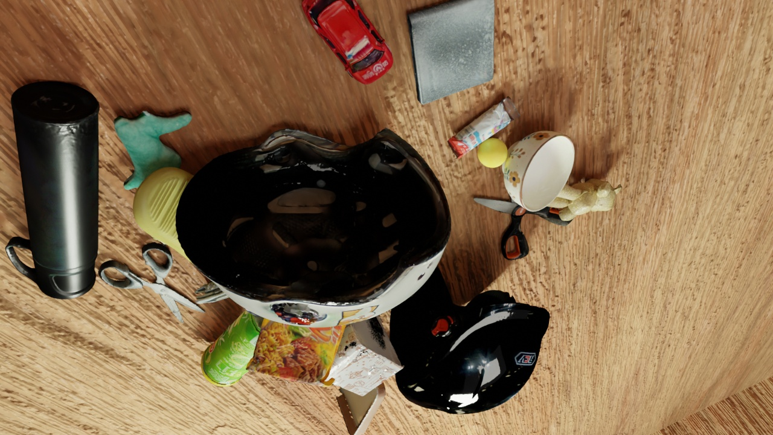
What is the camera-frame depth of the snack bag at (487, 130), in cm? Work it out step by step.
Opposite edges: (451, 148), (515, 105)
Physical size across the line of sight ~ 10.1 cm
Size in the image = sqrt((515 - 451)**2 + (148 - 105)**2) = 77 px
Focal length ~ 550 px
Distance from the camera = focal length * physical size / size in the image = 550 * 10.1 / 77 = 72.1 cm
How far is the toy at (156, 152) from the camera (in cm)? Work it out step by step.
Opposite edges: (139, 114), (139, 186)
Physical size across the line of sight ~ 7.4 cm
Size in the image = 186 - 114 = 72 px
Distance from the camera = focal length * physical size / size in the image = 550 * 7.4 / 72 = 56.5 cm
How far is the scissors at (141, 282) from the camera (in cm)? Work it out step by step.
Opposite edges: (142, 250), (182, 322)
Physical size across the line of sight ~ 11.0 cm
Size in the image = sqrt((182 - 142)**2 + (322 - 250)**2) = 82 px
Distance from the camera = focal length * physical size / size in the image = 550 * 11.0 / 82 = 73.8 cm
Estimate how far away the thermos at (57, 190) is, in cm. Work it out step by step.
Opposite edges: (53, 80), (51, 297)
Physical size across the line of sight ~ 21.9 cm
Size in the image = sqrt((53 - 51)**2 + (297 - 80)**2) = 217 px
Distance from the camera = focal length * physical size / size in the image = 550 * 21.9 / 217 = 55.5 cm
